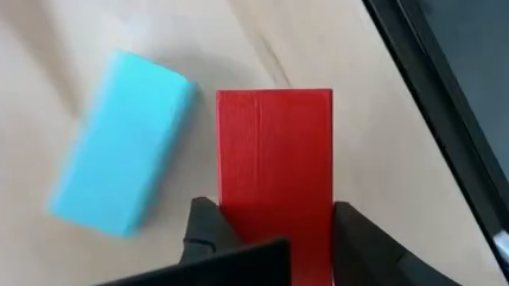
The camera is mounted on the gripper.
Which horizontal direction in the camera image points from the red block @ column 274, row 122 toward the teal block @ column 123, row 146: right or left?
left

Seen from the camera, in which direction would pushing the teal block @ column 123, row 146 sideways first bring it nearer to the red block @ column 274, row 122: left or right?
right

